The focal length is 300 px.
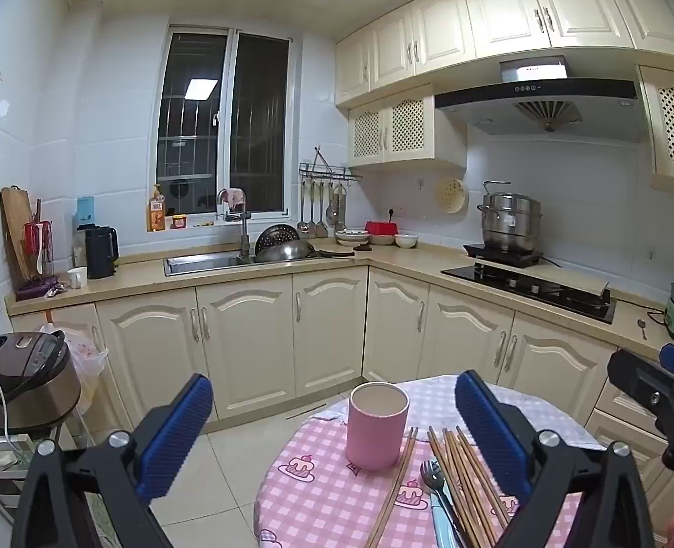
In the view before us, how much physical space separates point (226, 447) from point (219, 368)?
39.0 centimetres

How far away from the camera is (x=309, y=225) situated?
195.1 centimetres

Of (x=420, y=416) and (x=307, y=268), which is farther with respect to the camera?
(x=307, y=268)

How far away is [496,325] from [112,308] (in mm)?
1432

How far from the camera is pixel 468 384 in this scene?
0.324 feet

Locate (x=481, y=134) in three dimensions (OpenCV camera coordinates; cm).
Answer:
(82.7, -81.0, 145.0)

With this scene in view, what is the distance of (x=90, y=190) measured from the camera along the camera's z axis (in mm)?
1135

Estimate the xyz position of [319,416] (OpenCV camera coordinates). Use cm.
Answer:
(-3.0, 24.9, 48.2)

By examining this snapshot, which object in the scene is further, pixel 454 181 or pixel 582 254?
pixel 454 181

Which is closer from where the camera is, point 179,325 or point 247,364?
point 179,325

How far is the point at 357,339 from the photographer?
1.629 meters

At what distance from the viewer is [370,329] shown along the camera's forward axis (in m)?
1.599

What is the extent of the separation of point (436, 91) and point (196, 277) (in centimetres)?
148.2

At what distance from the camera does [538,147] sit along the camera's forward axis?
1186 millimetres

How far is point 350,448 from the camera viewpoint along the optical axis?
0.373 m

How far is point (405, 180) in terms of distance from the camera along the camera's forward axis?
1997 mm

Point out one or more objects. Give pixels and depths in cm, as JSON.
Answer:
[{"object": "round counter", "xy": [330, 516], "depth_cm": 28.0}]

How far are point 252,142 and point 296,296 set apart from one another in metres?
1.075
